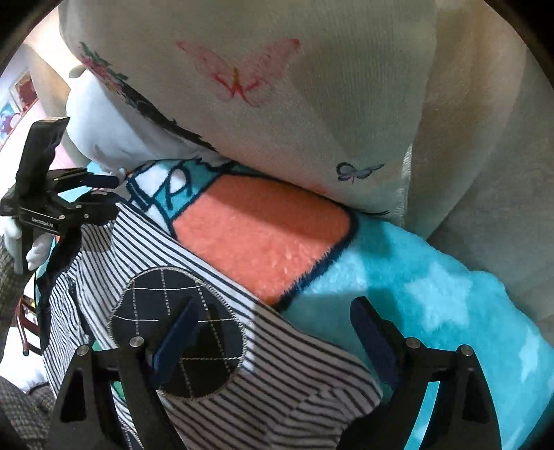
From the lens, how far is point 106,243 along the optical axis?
0.207 meters

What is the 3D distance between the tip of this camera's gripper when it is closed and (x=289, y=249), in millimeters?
40

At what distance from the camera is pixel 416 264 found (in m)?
0.130

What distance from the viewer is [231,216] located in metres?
0.182

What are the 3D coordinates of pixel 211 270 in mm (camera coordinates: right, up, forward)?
(-49, -25, 161)

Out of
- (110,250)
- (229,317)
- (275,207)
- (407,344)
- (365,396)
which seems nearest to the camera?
(407,344)

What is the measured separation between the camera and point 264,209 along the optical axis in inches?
6.97

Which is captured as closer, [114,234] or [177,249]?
[177,249]

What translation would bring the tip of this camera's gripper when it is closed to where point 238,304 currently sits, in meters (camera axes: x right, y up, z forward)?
(-0.026, -0.010, 0.015)

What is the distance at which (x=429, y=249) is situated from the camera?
0.132 meters

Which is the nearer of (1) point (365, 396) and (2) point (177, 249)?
(1) point (365, 396)

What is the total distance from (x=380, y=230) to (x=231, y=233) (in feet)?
0.392

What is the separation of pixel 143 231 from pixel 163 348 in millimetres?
168

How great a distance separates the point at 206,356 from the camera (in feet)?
0.424

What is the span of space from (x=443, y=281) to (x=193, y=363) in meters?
0.194

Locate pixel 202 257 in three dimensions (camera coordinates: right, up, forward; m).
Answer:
(-0.058, -0.016, 0.168)

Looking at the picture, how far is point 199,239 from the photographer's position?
17.8 cm

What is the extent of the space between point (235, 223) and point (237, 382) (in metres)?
0.124

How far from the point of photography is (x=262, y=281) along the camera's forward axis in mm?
148

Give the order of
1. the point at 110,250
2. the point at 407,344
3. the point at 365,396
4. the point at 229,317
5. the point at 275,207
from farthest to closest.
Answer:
the point at 110,250, the point at 275,207, the point at 229,317, the point at 365,396, the point at 407,344

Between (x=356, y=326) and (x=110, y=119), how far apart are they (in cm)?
33.5

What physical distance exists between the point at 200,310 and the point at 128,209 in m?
0.180

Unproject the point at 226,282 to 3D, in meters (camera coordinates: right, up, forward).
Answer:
(-0.035, -0.033, 0.154)

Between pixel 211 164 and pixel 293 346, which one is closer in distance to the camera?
pixel 293 346

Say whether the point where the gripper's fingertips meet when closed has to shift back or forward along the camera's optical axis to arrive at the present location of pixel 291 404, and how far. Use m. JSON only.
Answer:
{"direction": "back", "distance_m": 0.025}

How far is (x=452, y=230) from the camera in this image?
0.105 m

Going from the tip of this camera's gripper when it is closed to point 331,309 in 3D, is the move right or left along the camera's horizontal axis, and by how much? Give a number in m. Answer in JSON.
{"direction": "right", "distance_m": 0.036}
